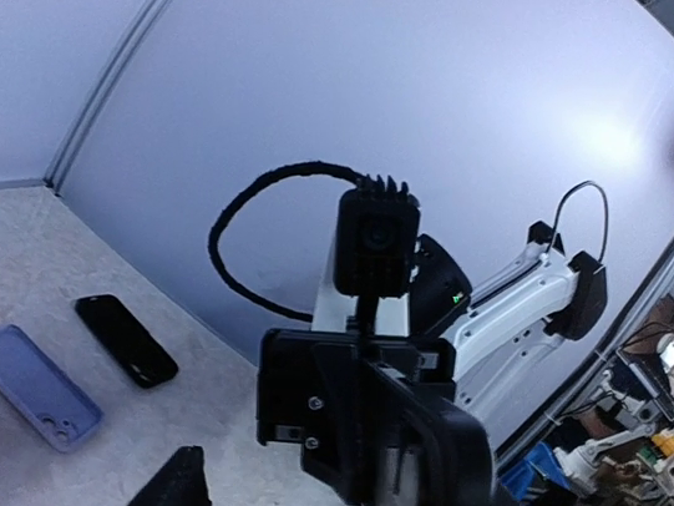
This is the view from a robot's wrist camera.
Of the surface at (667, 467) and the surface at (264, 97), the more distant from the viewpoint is the surface at (667, 467).
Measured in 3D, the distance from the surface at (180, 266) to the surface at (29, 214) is 28.2 cm.
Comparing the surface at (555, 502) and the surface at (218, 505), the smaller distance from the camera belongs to the surface at (218, 505).
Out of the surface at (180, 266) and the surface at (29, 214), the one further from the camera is the surface at (180, 266).
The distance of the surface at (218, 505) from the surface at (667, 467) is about 378.0 cm.
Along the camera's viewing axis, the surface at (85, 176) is 74.2 cm out.
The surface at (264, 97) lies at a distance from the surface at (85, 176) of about 38.6 cm.
